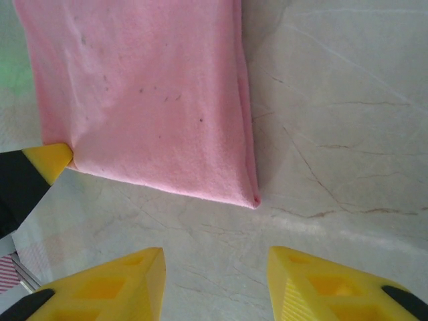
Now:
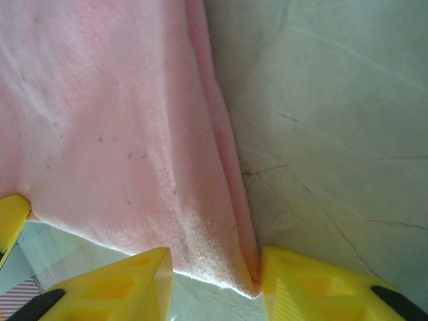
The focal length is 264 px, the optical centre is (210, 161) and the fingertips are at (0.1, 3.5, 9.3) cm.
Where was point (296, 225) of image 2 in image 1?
[274, 154]
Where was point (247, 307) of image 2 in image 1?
[231, 232]
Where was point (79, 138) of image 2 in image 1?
[123, 89]
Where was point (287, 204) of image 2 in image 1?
[270, 140]
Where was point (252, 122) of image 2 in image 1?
[254, 83]
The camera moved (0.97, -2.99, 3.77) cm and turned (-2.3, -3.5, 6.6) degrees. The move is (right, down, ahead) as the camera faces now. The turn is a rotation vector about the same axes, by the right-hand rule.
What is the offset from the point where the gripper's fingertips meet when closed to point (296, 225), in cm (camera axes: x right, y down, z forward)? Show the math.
In image 1: (274, 154)
Lens distortion: small
With the camera's turn undone = (274, 154) rotated by (2.3, 3.5, -6.6) degrees = (290, 135)
Disparity in y = 135 - 225 = -90 px
Pixels from centre = 135 - 161 = -26 px
Depth = (focal length · move down - pixels from centre · move ahead) / disparity = (264 · (-2.99) - (-26) · 3.77) / (-90) = (-789.36 - (-98.02)) / (-90) = -691.34 / (-90) = 7.7 cm
Right of the camera = (x - centre x) · depth / focal length = (296 - 210) · 7.7 / 264 = 2.5 cm
Down from the camera = (y - centre y) · depth / focal length = (225 - 161) · 7.7 / 264 = 1.9 cm
Offset = (right, down, depth) - fingertips = (2.5, 1.9, 7.7) - (0.1, 3.5, 9.3) = (2.4, -1.6, -1.6) cm
Is that point where the fingertips would close? no
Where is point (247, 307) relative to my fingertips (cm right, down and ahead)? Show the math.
In image 1: (231, 232)
Lens distortion: small
With the camera's turn undone = (231, 232) rotated by (2.3, 3.5, -6.6) degrees = (254, 217)
Disparity in y = 217 - 307 = -90 px
Pixels from centre = 217 - 161 = 56 px
Depth = (focal length · move down - pixels from centre · move ahead) / disparity = (264 · (-2.99) - 56 · 3.77) / (-90) = (-789.36 - 211.12) / (-90) = -1000.48 / (-90) = 11.1 cm
Right of the camera = (x - centre x) · depth / focal length = (247 - 210) · 11.1 / 264 = 1.6 cm
Down from the camera = (y - centre y) · depth / focal length = (307 - 161) · 11.1 / 264 = 6.1 cm
Offset = (right, down, depth) - fingertips = (1.6, 6.1, 11.1) - (0.1, 3.5, 9.3) = (1.5, 2.6, 1.8) cm
Is that point where the fingertips would close? no
